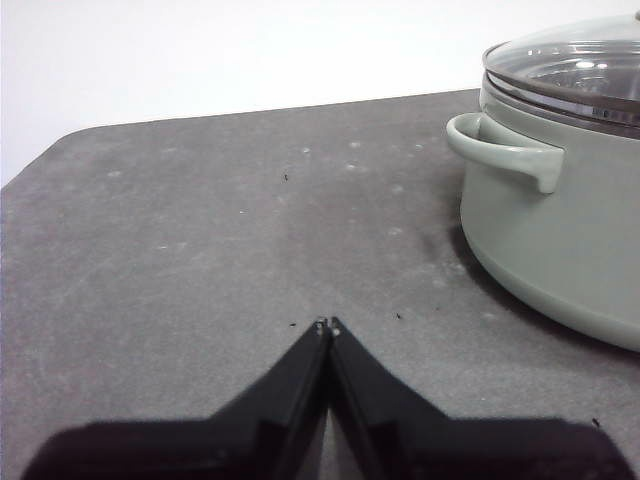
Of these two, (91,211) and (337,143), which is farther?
(337,143)

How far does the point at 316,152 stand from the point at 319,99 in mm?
223

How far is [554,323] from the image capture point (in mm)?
292

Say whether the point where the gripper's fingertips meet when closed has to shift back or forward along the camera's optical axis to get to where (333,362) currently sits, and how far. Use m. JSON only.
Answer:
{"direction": "back", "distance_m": 0.028}

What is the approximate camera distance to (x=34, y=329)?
323 millimetres

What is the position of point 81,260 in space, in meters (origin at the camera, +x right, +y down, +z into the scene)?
(-0.214, 0.017, 0.397)

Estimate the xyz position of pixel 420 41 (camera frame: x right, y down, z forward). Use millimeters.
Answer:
(149, -321, 733)

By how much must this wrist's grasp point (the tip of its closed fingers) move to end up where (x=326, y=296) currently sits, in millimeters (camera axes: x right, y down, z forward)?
(-1, 14, 199)

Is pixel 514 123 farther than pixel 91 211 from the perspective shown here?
No

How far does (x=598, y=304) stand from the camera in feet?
0.791

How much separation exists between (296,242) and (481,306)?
0.164m

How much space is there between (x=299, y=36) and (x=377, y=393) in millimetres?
714

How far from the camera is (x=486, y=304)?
312mm

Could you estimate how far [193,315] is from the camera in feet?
1.061

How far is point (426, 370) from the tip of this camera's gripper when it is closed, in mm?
156

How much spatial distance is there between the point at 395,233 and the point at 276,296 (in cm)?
12.6

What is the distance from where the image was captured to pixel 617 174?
211mm

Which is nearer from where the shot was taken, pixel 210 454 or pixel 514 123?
pixel 210 454

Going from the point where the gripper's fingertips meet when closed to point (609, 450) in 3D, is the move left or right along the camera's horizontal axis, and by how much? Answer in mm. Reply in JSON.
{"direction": "right", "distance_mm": 33}

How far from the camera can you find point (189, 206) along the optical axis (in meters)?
0.472

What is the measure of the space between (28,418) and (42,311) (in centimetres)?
10.3

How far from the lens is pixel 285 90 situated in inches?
29.48

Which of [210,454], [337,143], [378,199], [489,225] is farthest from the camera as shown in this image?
[337,143]

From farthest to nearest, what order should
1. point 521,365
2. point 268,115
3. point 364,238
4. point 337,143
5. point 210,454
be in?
point 268,115
point 337,143
point 364,238
point 521,365
point 210,454

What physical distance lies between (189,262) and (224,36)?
1.506ft

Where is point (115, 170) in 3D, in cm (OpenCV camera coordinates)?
(-26.7, -8.9, 57.4)

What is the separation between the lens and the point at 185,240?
16.28 inches
